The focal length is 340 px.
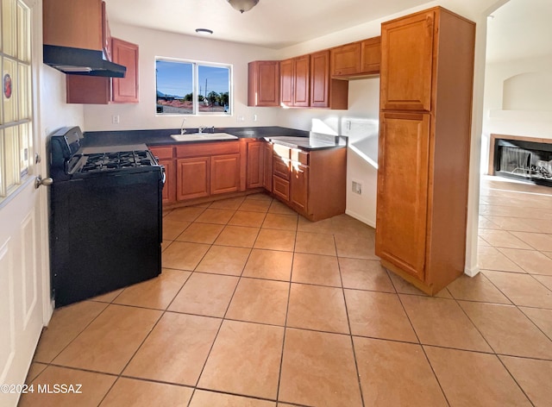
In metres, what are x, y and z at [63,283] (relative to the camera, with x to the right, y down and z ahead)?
(-1.42, 0.53, 2.27)

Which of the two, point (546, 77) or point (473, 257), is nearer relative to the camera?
point (473, 257)

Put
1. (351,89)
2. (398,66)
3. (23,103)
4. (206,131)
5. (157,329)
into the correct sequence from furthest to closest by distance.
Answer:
(206,131), (351,89), (398,66), (157,329), (23,103)

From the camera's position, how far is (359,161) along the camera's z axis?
13.4ft

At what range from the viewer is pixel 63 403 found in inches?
59.9

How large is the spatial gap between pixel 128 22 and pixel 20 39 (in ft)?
9.16

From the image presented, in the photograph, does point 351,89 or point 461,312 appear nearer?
point 461,312

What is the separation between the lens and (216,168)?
466 centimetres

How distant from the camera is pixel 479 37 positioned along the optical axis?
97.8 inches

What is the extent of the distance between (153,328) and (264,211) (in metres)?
2.55

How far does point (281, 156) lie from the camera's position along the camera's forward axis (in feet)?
15.0

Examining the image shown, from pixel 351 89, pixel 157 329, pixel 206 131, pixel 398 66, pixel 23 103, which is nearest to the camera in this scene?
pixel 23 103

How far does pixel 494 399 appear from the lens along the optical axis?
62.1 inches

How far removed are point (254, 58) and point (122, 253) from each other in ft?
12.8

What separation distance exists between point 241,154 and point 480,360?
3.74m

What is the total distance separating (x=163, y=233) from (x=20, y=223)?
210 centimetres

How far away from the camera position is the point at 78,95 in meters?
3.02

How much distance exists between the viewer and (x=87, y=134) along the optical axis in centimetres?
417

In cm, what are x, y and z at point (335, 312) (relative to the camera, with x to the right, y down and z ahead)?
(39, 73, 227)

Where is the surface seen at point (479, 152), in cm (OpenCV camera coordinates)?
(157, -40, 262)

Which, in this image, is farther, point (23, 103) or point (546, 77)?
point (546, 77)

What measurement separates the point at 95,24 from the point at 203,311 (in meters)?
2.02

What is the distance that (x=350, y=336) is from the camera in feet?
6.64
